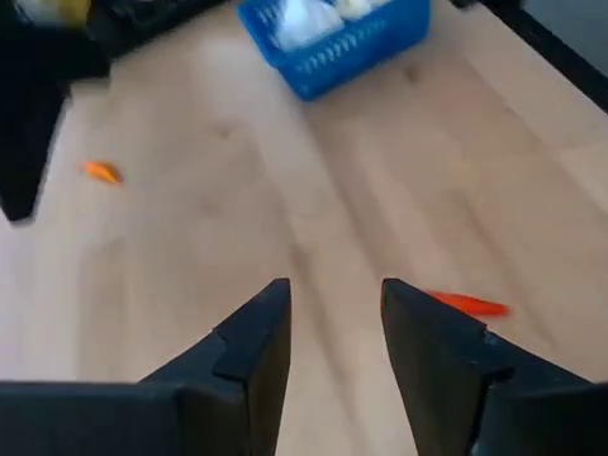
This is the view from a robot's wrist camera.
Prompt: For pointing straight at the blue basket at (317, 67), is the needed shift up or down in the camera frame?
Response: up

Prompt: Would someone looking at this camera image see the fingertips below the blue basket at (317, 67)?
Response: yes

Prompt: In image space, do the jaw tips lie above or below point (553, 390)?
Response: above

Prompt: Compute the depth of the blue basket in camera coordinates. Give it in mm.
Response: 339 mm

